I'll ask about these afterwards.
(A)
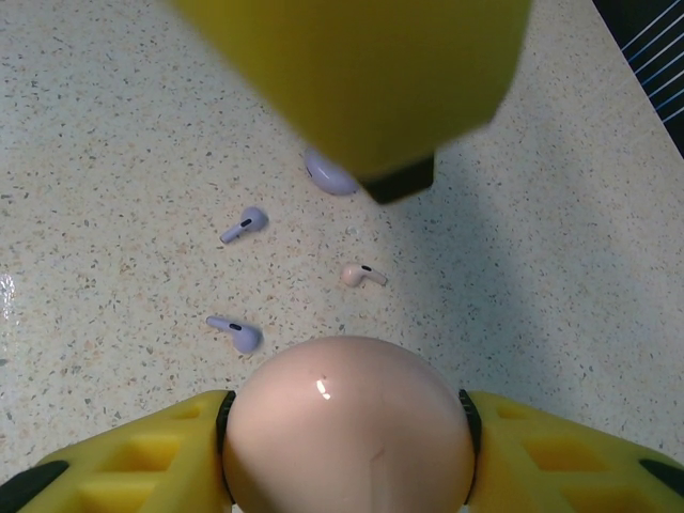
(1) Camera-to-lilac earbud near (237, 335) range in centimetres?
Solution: 25.5
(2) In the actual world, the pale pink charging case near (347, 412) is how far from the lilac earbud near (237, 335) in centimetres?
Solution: 19.8
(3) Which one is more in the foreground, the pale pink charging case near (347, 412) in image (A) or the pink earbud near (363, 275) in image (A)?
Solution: pale pink charging case
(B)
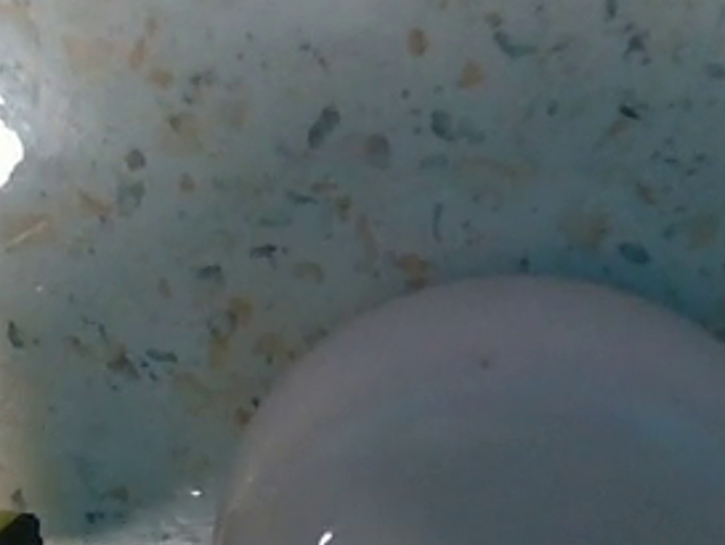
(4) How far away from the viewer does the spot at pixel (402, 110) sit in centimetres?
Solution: 8.2
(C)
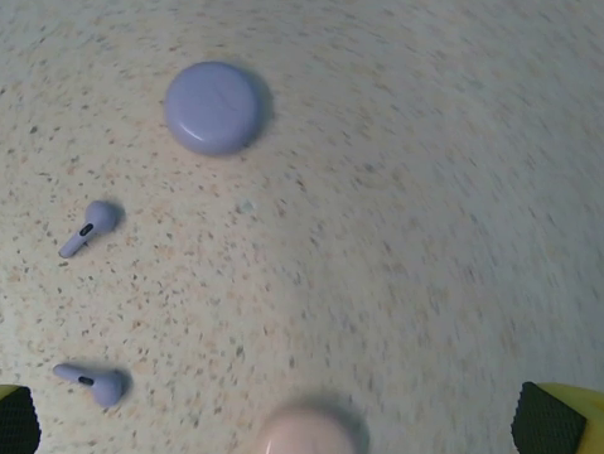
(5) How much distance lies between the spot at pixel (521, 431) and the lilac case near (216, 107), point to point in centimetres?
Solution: 19.8
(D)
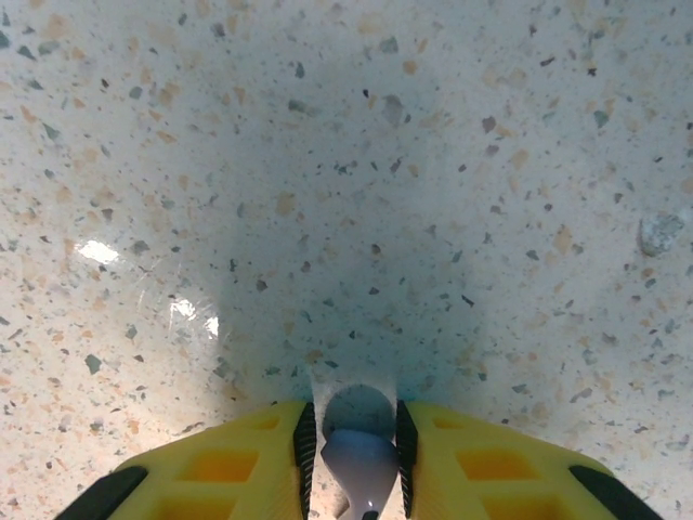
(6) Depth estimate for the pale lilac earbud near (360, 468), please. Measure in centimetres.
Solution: 8.4
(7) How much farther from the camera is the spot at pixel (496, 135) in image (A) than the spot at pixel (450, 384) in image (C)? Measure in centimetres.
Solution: 13.8
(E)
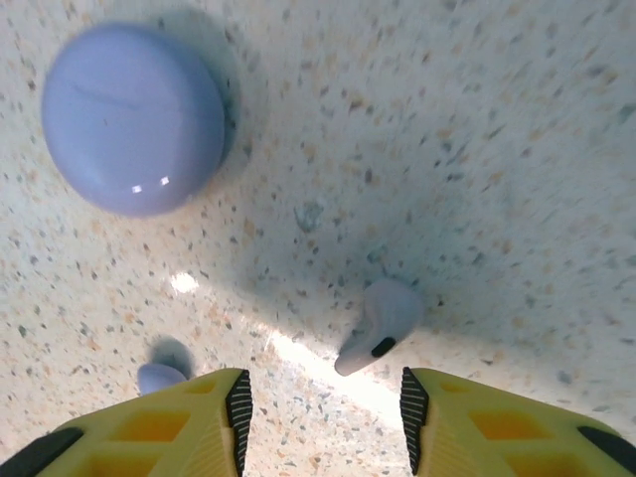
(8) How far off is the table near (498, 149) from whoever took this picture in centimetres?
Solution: 9.7
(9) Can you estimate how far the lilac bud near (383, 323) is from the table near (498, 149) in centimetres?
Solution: 5.4
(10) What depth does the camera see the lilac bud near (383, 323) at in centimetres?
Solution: 10.7
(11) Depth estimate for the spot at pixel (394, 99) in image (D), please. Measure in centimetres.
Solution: 7.3
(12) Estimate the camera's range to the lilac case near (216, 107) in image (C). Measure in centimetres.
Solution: 24.5
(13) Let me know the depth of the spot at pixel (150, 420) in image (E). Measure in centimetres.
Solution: 7.0
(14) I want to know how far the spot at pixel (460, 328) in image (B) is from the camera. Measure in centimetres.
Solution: 7.7
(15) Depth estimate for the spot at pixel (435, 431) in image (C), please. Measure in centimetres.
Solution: 24.9
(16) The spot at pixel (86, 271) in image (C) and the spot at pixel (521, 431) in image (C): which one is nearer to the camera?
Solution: spot at pixel (521, 431) in image (C)
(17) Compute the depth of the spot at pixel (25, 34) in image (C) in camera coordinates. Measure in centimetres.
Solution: 25.6
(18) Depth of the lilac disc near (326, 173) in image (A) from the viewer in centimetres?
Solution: 30.4
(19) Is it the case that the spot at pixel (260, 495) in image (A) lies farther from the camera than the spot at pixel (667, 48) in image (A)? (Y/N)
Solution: N.
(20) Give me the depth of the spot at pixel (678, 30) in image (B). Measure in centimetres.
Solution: 7.6
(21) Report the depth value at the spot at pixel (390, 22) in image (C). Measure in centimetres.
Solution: 29.1
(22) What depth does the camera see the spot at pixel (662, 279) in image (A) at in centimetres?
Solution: 38.9
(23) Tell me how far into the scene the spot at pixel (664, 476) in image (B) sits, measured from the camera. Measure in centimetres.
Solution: 7.5
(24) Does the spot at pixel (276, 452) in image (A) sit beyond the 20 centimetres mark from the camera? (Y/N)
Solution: N.
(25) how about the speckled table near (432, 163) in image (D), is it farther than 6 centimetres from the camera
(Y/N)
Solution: Y.
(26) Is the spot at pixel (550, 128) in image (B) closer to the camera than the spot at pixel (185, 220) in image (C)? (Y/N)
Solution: Y.
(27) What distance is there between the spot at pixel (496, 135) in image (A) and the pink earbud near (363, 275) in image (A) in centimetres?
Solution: 20.8
